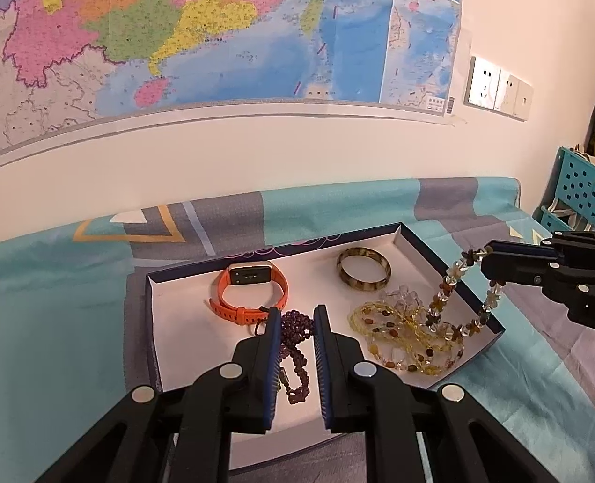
Question: Is the spot at (x=375, y=205) more remote from the camera than the spot at (x=211, y=73)?
Answer: yep

Question: The spot at (x=342, y=103) and the spot at (x=201, y=16): which is further from the camera?
Answer: spot at (x=342, y=103)

Question: distance the spot at (x=201, y=16) and the spot at (x=342, y=103)
Report lengths in centimeters. Digits only.
Answer: 19.4

Question: For the log: distance between the spot at (x=375, y=205) and the spot at (x=177, y=311) (centimeters)? Digits only.
Answer: 29.4

Question: What's the depth to the spot at (x=177, y=311) (centimeters)? Digits only.
Answer: 24.1

Question: i need the depth for the spot at (x=91, y=78)
Report lengths in centimeters. Digits only.
Answer: 19.9

Question: Compute the depth of the spot at (x=279, y=71) in camera coordinates. Report lengths in centimeters. Digits only.
Answer: 27.2

Question: What's the straight distance from the spot at (x=279, y=71) over to the spot at (x=91, y=78) (centimeters)? Digits only.
Answer: 20.1

